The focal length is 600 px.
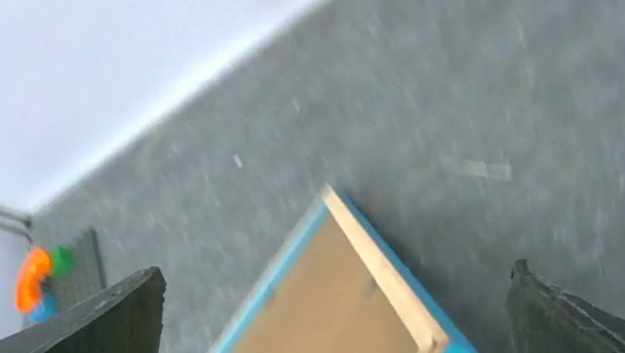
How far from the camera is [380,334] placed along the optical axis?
32.7 centimetres

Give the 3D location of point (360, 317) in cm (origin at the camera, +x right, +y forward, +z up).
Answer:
(3.0, 36.1, -8.7)

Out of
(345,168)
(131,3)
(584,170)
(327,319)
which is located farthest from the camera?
(131,3)

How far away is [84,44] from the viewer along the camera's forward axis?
0.779 m

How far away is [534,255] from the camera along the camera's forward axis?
0.439 metres

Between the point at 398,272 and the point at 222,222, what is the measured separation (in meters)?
0.383

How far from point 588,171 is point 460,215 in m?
0.107

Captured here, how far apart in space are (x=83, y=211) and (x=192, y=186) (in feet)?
0.824

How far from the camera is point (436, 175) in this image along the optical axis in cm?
52.5

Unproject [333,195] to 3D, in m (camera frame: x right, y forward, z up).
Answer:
(0.020, 0.551, -0.018)

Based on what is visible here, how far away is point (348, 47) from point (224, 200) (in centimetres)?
22.5

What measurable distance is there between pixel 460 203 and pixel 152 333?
1.297ft

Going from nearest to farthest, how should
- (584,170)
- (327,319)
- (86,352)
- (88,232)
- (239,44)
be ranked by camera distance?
(86,352) → (327,319) → (584,170) → (239,44) → (88,232)

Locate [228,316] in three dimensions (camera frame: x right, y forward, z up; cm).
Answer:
(-8.8, 62.3, -14.7)

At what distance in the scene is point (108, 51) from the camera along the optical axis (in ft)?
2.595

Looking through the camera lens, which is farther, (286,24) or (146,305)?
(286,24)

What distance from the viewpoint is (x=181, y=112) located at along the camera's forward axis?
2.747 ft

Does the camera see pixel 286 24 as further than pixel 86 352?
Yes

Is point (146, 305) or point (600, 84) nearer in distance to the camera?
point (146, 305)

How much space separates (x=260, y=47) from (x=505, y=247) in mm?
445

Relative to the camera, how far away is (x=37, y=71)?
0.802 metres

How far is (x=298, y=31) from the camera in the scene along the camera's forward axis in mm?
737

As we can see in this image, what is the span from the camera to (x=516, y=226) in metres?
0.458
